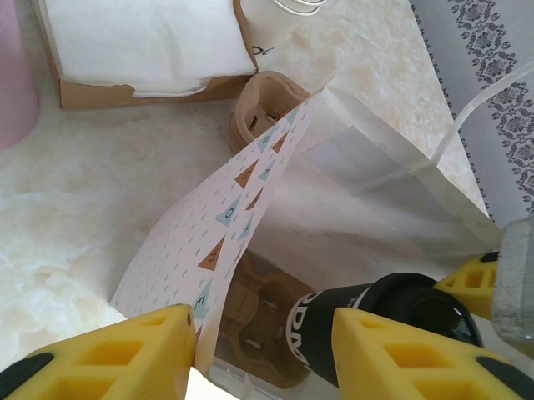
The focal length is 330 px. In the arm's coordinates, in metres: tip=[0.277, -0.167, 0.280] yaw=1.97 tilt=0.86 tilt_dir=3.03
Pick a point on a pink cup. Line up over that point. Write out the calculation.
Pink cup: pixel (19, 97)
Where the gripper would land: (127, 300)
Offset right in the picture ≈ -0.107 m
Offset up in the picture ≈ 0.156 m
Picture right, in the arm's axes = (cos(yaw), sin(yaw)) = (cos(1.97), sin(1.97)) = (-0.389, 0.921)
Picture up, in the arm's axes = (-sin(yaw), cos(yaw)) = (-0.921, -0.389)
Move = offset right × picture right + offset up × picture up = -0.107 × (-0.389, 0.921) + 0.156 × (-0.921, -0.389) = (-0.102, -0.159) m
New position = tip + move = (0.277, -0.167) + (-0.102, -0.159) = (0.175, -0.326) m
Distance to move = √((-0.102)² + (-0.159)²) = 0.189 m
Lined up to begin with (within 0.02 m)? 0.189 ≥ 0.02, so no
